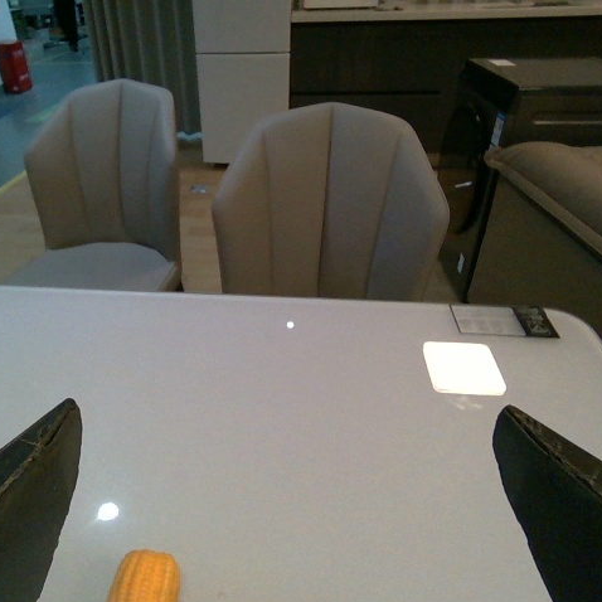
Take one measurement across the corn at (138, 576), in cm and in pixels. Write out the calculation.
Real span ≈ 4.9 cm
Edge pixels: (115, 576), (179, 576)
Span in pixels = 179 - 115 = 64 px
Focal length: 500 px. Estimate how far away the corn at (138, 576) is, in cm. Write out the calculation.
Depth = focal length * real span / span in pixels = 500 * 4.9 / 64 = 38.3 cm
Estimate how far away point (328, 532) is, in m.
0.463
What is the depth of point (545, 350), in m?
0.687
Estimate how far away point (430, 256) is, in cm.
90.6
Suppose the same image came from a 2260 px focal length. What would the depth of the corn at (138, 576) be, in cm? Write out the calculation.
Depth = focal length * real span / span in pixels = 2260 * 4.9 / 64 = 173.0 cm
